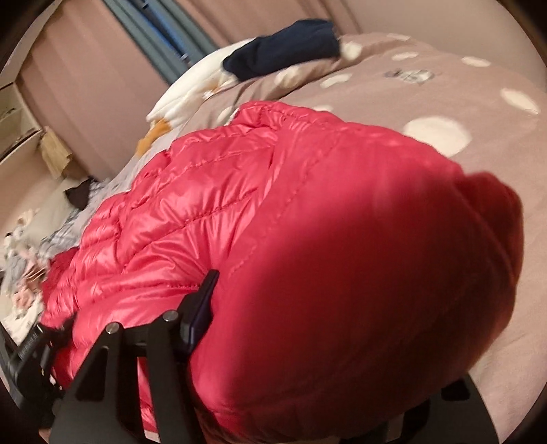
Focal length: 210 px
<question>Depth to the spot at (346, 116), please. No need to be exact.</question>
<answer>About 23 centimetres from the camera.</answer>
